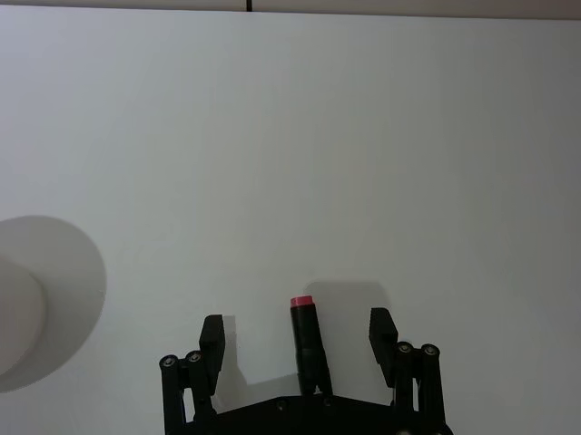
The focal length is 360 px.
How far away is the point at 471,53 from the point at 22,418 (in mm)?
408

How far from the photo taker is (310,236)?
0.768ft

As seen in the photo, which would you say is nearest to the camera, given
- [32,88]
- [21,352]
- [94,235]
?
[21,352]

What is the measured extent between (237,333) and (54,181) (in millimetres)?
154

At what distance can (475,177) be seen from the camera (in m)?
0.268

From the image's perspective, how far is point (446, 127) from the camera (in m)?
0.282

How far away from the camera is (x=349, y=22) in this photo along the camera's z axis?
0.306 metres

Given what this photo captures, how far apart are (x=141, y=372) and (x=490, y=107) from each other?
0.321m

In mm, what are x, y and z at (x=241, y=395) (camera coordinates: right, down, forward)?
(-25, 97, 195)

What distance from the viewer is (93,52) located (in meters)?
0.275

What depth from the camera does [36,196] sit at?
0.226 metres

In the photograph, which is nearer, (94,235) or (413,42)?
(94,235)

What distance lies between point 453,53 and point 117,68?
28.0 cm

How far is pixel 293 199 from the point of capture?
24.3 cm

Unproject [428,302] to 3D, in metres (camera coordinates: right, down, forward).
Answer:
(0.090, 0.054, 0.227)

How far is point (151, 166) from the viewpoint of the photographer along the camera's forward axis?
24.2 centimetres

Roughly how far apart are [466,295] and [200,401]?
181 millimetres

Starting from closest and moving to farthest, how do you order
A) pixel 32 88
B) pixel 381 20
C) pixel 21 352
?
pixel 21 352, pixel 32 88, pixel 381 20

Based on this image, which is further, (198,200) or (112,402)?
(198,200)

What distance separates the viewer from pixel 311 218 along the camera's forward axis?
0.239 m

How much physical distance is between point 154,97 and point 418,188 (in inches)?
8.06

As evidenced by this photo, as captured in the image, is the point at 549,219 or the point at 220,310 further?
the point at 549,219

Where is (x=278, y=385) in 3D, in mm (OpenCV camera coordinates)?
(-6, 94, 199)
